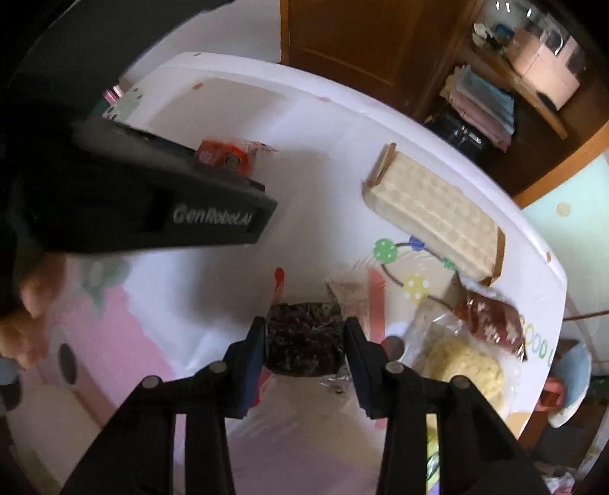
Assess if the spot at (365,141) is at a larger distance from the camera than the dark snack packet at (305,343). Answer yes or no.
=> Yes
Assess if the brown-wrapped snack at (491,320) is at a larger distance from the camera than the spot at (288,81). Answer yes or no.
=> No
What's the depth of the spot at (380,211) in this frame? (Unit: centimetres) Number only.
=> 16.0
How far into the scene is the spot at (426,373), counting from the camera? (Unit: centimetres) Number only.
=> 12.2
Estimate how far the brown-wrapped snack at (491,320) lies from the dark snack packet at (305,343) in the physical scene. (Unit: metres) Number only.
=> 0.129
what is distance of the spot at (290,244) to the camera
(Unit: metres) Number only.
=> 0.152
